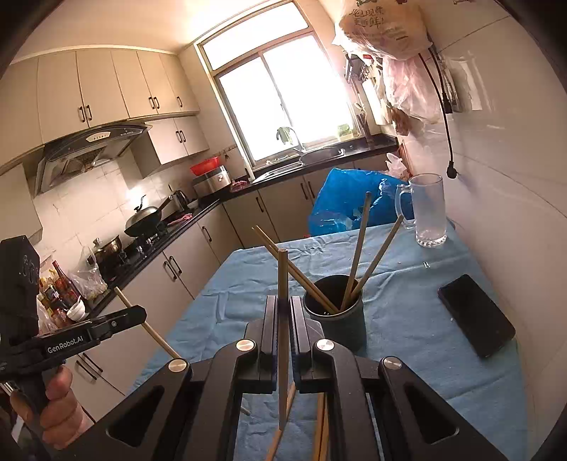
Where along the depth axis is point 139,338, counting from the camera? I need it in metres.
0.89 m
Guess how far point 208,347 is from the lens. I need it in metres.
0.40 m
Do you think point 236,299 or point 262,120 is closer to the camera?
point 236,299
